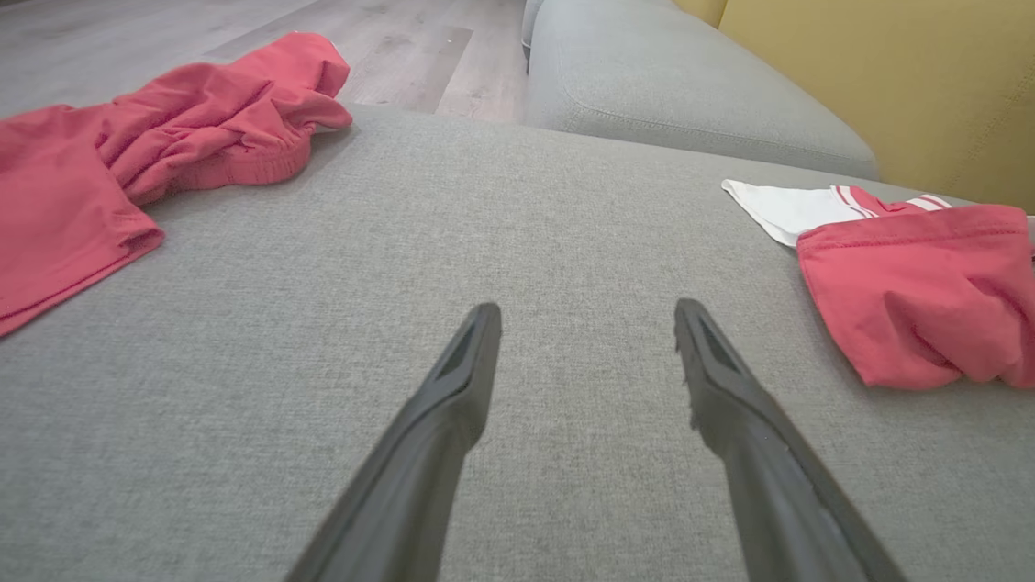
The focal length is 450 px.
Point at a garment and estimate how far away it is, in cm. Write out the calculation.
Location: (934, 293)
Opposite edges: (974, 380), (997, 205)
Size in the image = sqrt((997 - 974)^2 + (380 - 205)^2) = 177 px
Actual size: about 9.3 cm
Depth = focal length * actual size / size in the image = 450 * 9.3 / 177 = 23.6 cm
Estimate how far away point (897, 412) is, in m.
0.22
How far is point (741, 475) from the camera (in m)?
0.07
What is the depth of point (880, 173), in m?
0.79
